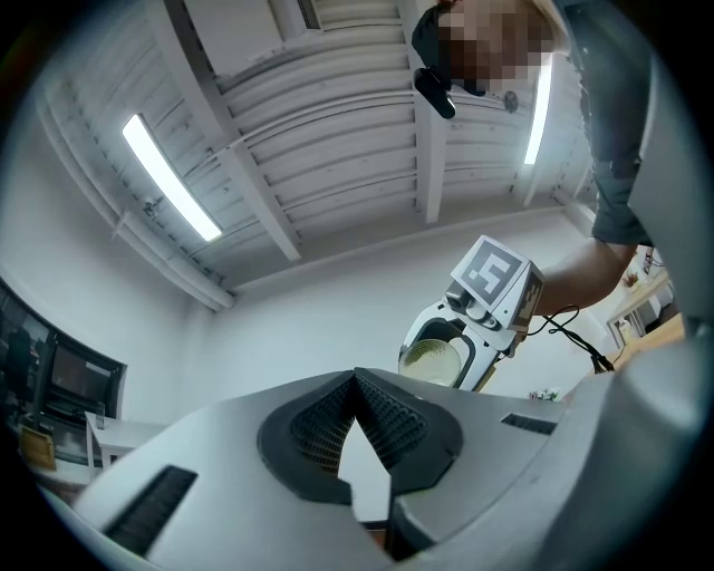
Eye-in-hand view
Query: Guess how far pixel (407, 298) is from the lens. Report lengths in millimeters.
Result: 1366
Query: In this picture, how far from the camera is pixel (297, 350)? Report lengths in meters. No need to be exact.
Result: 1.33
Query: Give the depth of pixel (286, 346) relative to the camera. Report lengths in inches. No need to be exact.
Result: 54
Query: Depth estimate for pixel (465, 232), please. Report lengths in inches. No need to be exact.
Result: 61
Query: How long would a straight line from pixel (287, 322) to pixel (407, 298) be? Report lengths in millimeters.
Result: 1125
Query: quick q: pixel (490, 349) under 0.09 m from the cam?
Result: No.
